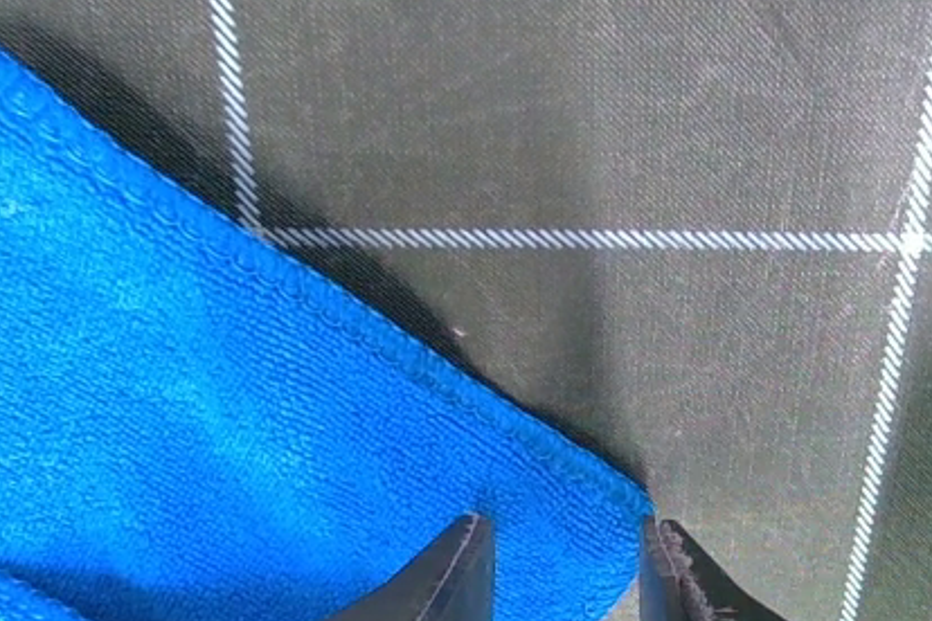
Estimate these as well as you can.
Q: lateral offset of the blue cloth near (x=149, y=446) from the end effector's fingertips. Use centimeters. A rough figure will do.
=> left: 7
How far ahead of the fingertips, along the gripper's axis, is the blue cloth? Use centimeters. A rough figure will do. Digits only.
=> 1
